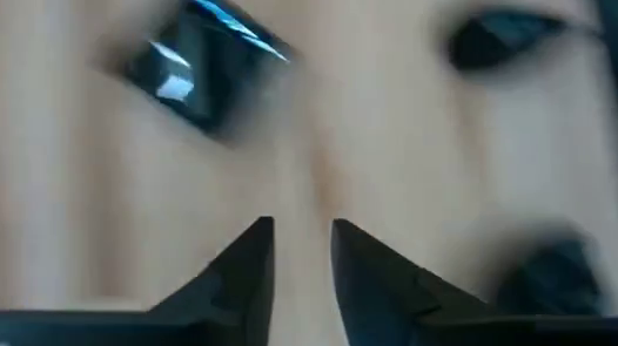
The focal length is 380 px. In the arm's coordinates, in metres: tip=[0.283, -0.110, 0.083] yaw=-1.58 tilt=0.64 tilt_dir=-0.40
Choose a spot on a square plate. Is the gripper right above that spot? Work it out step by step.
Square plate: pixel (196, 69)
Going straight down, the gripper lands at: (251, 249)
Offset right in the image ≈ -0.031 m
Offset up in the image ≈ 0.083 m
Image right, in the arm's axes = (cos(yaw), sin(yaw)) = (cos(-1.58), sin(-1.58)) = (-0.009, -1.000)
Image up, in the arm's axes = (-sin(yaw), cos(yaw)) = (1.000, -0.009)
Move = offset right × image right + offset up × image up = -0.031 × (-0.009, -1.000) + 0.083 × (1.000, -0.009) = (0.083, 0.030) m
New position = tip + move = (0.283, -0.110) + (0.083, 0.030) = (0.366, -0.080) m
Distance to move = √(0.083² + 0.030²) = 0.088 m
Lined up (within 0.02 m)? 0.088 ≥ 0.02, so no
